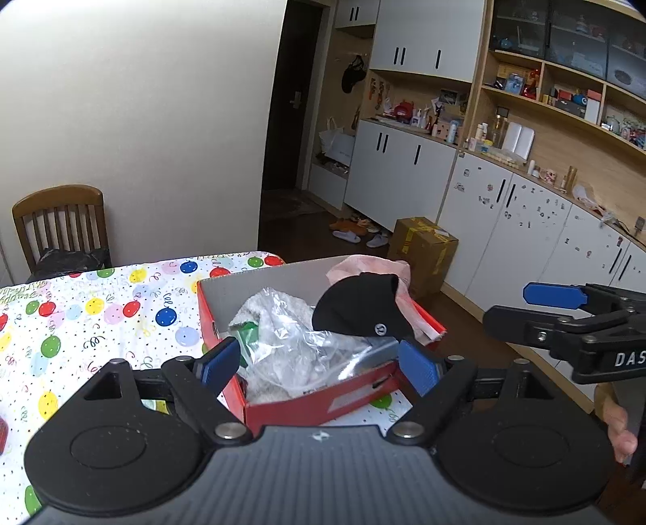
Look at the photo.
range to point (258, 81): 1.076 m
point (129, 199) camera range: 1.035 m
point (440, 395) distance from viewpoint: 0.074 m
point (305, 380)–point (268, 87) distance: 1.220 m
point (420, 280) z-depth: 1.840 m
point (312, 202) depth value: 3.065 m
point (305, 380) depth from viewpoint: 0.318 m
